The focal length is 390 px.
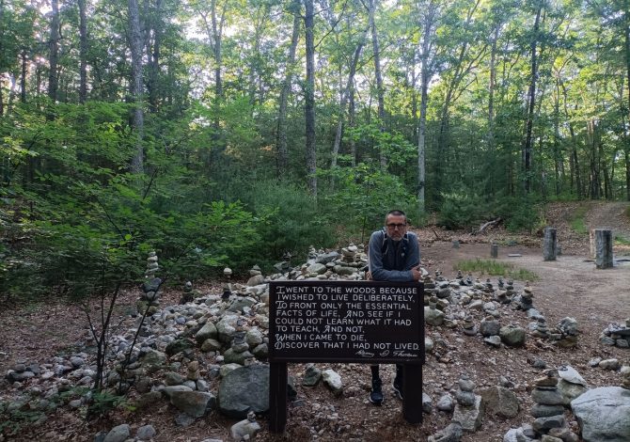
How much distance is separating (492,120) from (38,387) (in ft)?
84.7

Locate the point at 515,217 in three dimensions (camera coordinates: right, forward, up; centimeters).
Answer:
(970, 1884, 16)

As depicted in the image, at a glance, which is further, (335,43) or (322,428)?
(335,43)

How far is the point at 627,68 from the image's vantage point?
2067 centimetres

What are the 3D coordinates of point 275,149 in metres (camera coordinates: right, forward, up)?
(-2.24, 22.38, 4.07)

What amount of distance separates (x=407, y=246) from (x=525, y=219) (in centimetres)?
1730

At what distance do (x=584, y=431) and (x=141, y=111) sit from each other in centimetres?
1445

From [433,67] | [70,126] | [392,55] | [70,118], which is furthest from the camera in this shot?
[392,55]

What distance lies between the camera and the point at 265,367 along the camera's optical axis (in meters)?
3.88

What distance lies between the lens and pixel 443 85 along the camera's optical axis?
97.1 feet

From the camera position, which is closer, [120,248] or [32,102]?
[120,248]

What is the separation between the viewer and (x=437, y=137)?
89.0 ft

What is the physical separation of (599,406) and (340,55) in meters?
22.6

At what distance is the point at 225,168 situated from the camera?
48.2ft

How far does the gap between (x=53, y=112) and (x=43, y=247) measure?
2.51m

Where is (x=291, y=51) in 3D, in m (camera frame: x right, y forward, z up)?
(-1.24, 20.94, 9.11)

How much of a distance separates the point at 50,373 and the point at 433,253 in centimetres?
1109

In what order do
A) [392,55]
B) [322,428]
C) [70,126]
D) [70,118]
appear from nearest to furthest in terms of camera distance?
1. [322,428]
2. [70,126]
3. [70,118]
4. [392,55]

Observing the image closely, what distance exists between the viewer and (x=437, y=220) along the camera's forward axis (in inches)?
862

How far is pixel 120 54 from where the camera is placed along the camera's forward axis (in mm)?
18375

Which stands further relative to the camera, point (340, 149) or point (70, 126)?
point (340, 149)

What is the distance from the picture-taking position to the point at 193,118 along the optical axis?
5.03m

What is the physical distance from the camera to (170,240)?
404 cm
